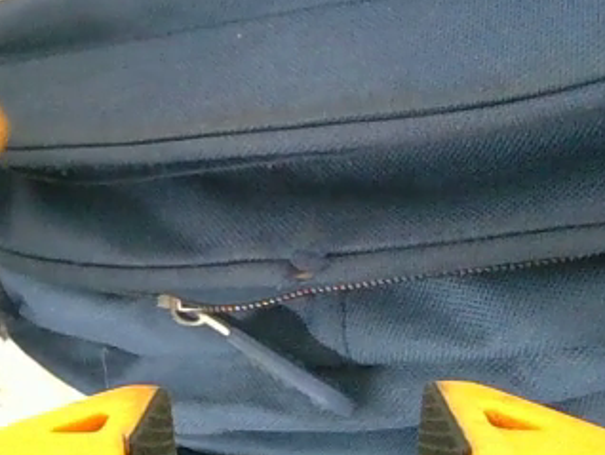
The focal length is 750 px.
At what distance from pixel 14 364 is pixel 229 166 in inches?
10.78

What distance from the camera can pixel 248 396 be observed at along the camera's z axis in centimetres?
18.2

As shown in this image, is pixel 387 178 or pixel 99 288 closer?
pixel 387 178

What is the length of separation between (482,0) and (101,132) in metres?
0.09

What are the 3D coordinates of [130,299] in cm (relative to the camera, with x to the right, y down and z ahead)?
(-4.2, 1.7, 18.3)

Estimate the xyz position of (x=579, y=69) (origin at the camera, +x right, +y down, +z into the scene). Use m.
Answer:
(0.045, -0.025, 0.119)

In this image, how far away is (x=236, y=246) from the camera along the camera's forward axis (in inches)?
6.13

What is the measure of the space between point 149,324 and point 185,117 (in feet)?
0.18

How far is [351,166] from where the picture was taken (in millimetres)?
144

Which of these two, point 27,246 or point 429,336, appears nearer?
point 429,336

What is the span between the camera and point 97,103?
0.17 meters

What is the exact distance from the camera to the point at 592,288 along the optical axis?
13.9 cm

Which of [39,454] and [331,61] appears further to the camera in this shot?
[331,61]

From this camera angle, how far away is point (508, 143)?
0.435 ft

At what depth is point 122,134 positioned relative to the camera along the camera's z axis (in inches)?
6.25

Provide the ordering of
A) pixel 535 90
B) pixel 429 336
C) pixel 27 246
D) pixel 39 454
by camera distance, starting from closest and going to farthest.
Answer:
pixel 39 454 < pixel 535 90 < pixel 429 336 < pixel 27 246

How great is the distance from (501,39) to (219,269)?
7.1 centimetres

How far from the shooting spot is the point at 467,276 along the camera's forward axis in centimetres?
14.6

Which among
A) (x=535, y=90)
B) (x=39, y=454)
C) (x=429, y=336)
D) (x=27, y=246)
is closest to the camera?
(x=39, y=454)

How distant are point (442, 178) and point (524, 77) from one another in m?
0.02

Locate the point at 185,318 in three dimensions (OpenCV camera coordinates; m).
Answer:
(-0.027, 0.020, 0.173)

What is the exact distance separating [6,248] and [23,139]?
3.0cm

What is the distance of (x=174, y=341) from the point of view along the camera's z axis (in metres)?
0.18
